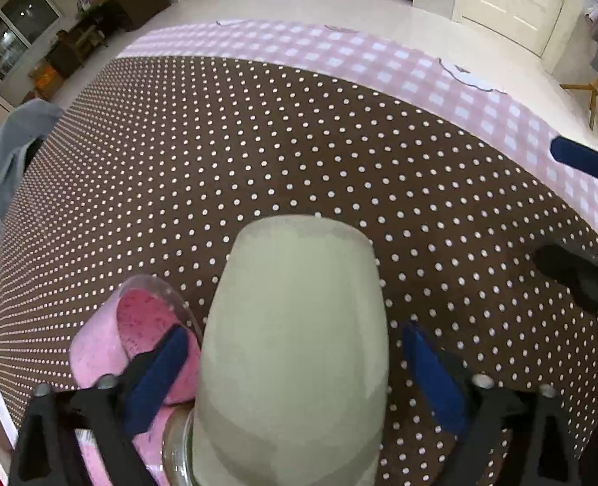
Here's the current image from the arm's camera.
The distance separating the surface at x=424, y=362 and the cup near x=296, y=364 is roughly 5 cm.
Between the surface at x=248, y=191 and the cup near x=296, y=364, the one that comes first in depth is the cup near x=296, y=364.
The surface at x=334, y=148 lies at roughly 14 cm from the camera.
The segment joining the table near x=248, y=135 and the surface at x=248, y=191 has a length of 4 cm.
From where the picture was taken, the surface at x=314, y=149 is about 15 cm away.
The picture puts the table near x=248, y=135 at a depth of 16 cm.
